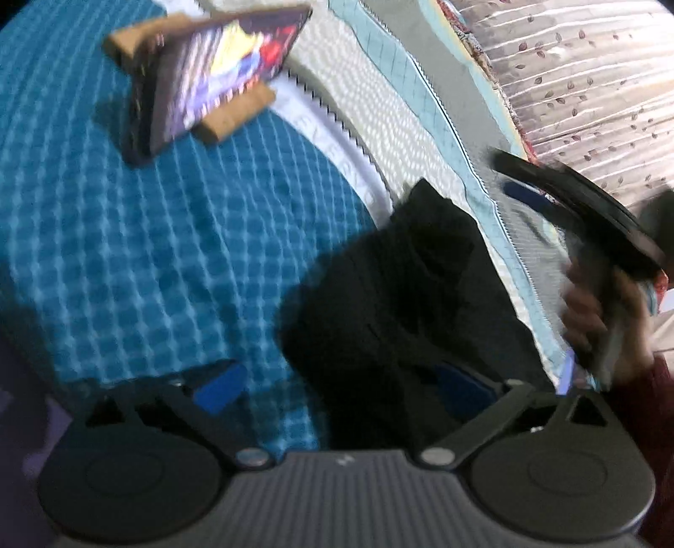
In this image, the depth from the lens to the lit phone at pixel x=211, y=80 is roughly 13 cm.
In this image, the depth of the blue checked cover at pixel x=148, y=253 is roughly 12 cm.
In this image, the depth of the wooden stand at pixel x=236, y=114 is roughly 17 cm.
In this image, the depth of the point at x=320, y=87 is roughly 23 cm.
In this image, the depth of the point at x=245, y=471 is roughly 5 cm.
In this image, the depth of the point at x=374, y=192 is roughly 27 cm.
